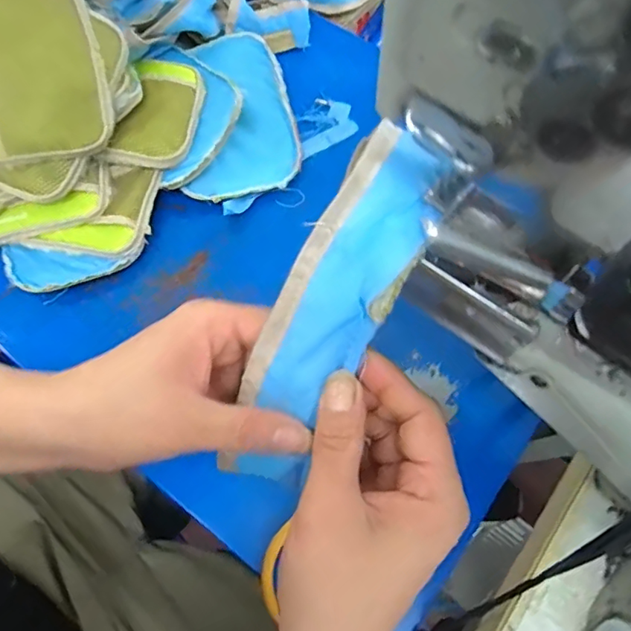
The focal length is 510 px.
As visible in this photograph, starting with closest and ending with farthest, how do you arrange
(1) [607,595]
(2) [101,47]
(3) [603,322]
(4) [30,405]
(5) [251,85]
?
1. (3) [603,322]
2. (4) [30,405]
3. (1) [607,595]
4. (2) [101,47]
5. (5) [251,85]

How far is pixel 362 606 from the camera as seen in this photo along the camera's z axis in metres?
0.21

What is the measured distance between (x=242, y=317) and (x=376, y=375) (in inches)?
2.96

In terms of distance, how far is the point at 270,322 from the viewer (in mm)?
254

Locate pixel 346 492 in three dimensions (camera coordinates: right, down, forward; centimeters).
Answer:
(1.3, 7.6, 22.1)

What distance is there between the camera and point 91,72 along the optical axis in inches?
19.08

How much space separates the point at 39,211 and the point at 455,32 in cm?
48.4

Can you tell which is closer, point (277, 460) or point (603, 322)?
point (603, 322)

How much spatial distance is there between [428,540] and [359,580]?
0.110 ft

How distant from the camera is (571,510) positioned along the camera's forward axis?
14.81 inches

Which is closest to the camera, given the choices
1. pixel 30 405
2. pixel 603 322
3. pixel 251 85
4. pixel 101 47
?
pixel 603 322

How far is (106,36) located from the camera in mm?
511

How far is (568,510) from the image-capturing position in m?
0.38

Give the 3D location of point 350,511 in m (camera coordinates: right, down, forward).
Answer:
(0.015, 0.083, 0.218)

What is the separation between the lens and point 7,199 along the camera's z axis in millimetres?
510

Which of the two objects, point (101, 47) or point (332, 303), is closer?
point (332, 303)

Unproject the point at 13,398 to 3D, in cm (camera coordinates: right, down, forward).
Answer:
(-14.3, 3.9, 24.3)

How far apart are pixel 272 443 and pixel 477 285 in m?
0.12

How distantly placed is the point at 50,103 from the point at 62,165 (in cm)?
5.6

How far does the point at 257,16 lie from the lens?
0.61 m

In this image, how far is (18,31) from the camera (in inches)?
18.81

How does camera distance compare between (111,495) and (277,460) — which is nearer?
(277,460)

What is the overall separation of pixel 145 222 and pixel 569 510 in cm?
45.1
